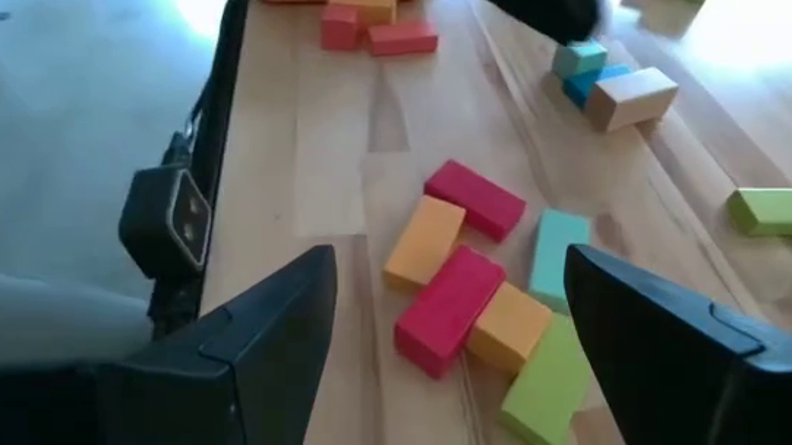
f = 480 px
Input: With x set to the green block seen at x=546, y=393's center column, would img[:, x:] contain the orange block seen at x=423, y=246's center?
Output: no
Input: Which is safer from a crop that removes the bottom part of the photo, the green block seen at x=546, y=393 or the orange block seen at x=423, y=246?
Output: the orange block
Input: When the orange block seen at x=423, y=246 is pulled away from the green block seen at x=546, y=393, which side of the orange block seen at x=423, y=246 goes first, left or right?
Output: left
